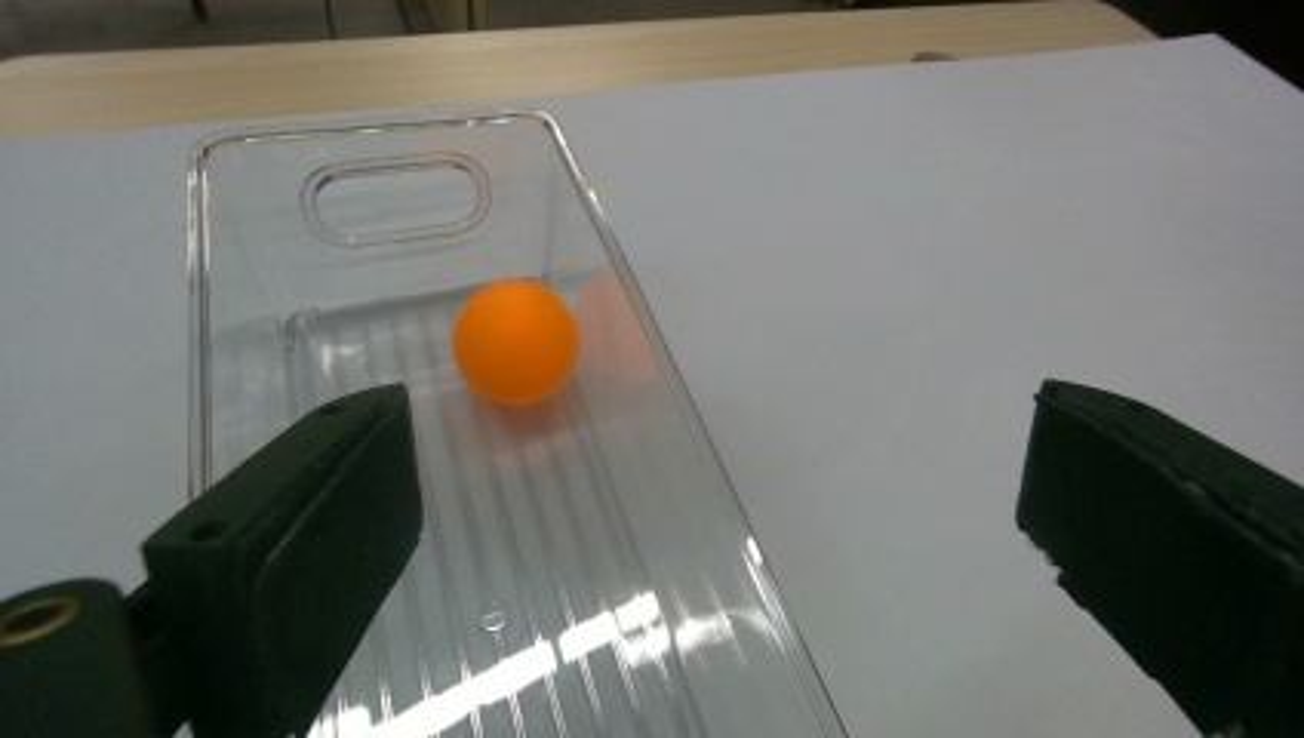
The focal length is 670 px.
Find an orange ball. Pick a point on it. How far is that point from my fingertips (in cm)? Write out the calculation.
Where the fingertips would meet: pixel (709, 413), depth ≈ 11.4 cm
Orange ball: pixel (515, 327), depth ≈ 18.8 cm
Ahead = object depth - fingertip depth = 18.8 - 11.4 = 7.4 cm
Right of the fingertips ≈ -4.8 cm
Down from the fingertips ≈ -1.9 cm
Distance = √(ahead² + right² + down²) = √(7.4² + (-4.8)² + (-1.9)²) = 9.0 cm
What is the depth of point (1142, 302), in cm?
31.5
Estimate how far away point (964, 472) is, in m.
0.242
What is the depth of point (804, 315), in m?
0.275
